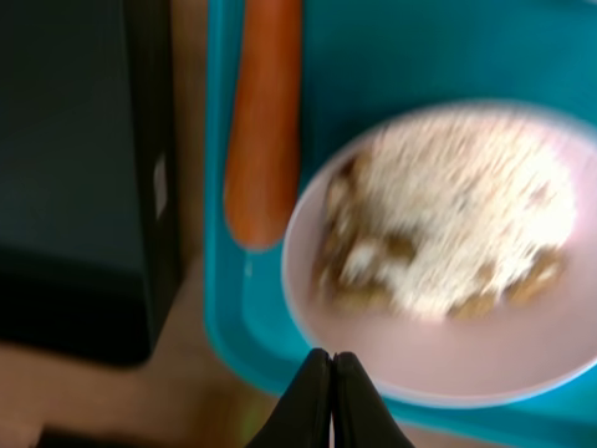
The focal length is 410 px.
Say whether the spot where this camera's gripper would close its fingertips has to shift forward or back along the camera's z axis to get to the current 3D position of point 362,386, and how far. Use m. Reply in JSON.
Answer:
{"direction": "back", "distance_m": 0.022}

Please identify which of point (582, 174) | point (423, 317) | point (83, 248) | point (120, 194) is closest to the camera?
point (582, 174)

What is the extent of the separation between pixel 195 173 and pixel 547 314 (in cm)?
16.2

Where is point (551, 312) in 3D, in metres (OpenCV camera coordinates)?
(0.101, 0.036, 0.152)

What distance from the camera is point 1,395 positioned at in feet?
1.04

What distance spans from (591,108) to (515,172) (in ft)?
0.13

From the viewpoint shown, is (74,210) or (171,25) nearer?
(171,25)

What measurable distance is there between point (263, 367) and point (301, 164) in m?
0.12

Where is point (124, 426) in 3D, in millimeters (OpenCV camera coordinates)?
(-128, 149, 308)

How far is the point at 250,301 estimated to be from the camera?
21.7 cm

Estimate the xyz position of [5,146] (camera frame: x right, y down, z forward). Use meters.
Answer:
(-0.136, -0.036, 0.200)

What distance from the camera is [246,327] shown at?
0.741ft

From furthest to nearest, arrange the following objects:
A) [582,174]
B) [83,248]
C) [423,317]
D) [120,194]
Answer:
1. [83,248]
2. [120,194]
3. [423,317]
4. [582,174]

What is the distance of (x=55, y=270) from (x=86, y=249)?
2.9cm

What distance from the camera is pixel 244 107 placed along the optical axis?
143 mm

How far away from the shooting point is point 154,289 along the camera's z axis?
0.599 ft

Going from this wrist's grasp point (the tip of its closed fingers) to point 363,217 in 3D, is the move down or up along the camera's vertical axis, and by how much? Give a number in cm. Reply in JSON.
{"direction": "up", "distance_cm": 3.7}

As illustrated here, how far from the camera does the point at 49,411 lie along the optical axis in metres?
0.32

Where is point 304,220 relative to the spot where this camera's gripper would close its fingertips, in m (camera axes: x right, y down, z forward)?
(-0.005, -0.035, 0.047)

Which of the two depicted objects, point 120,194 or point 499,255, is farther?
point 120,194

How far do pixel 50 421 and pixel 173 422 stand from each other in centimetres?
10.6

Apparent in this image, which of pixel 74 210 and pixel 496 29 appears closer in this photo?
pixel 496 29

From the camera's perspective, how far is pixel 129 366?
0.649 feet

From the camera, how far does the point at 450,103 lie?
0.15m

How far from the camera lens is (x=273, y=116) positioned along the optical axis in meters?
0.14

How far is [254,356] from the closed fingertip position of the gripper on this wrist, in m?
0.14
